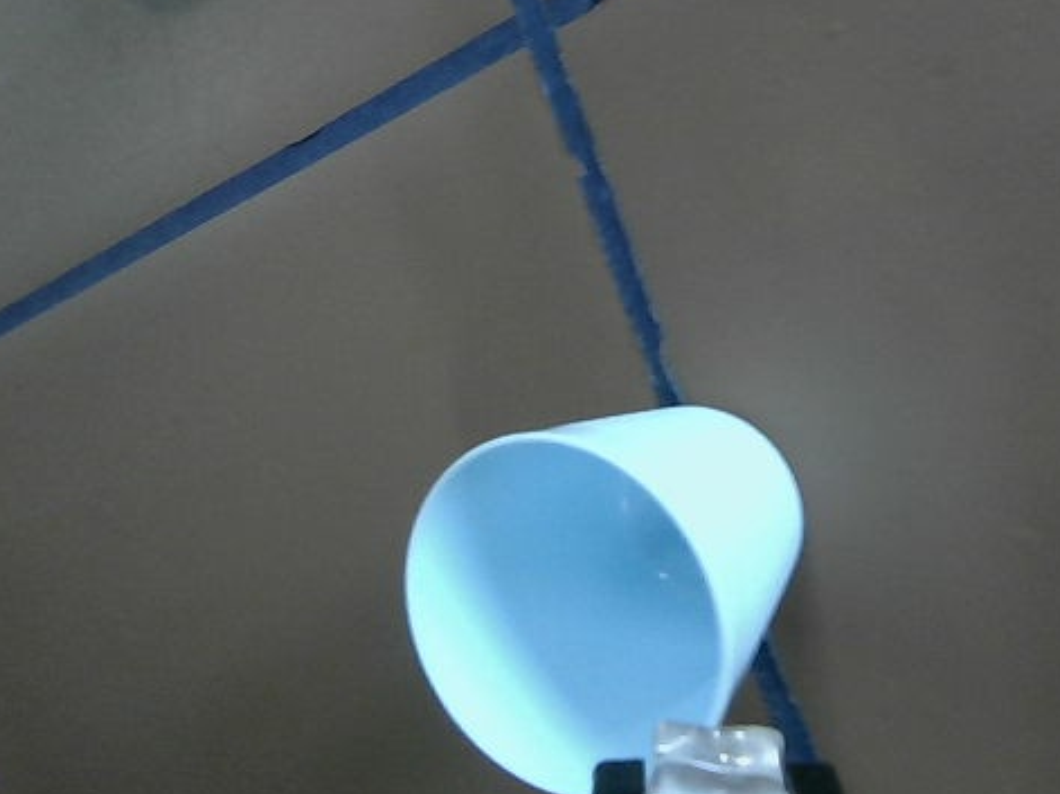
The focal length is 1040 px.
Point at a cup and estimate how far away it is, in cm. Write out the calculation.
Location: (602, 565)
Endpoints: (431, 680), (790, 476)
Size in the image = √((790 − 431)² + (680 − 476)²) = 413 px
Real size ≈ 10.2 cm
Distance from the camera = focal length × real size / size in the image = 1040 × 10.2 / 413 = 25.7 cm
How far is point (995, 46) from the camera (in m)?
0.248
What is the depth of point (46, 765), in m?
0.438
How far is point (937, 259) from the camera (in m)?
0.257
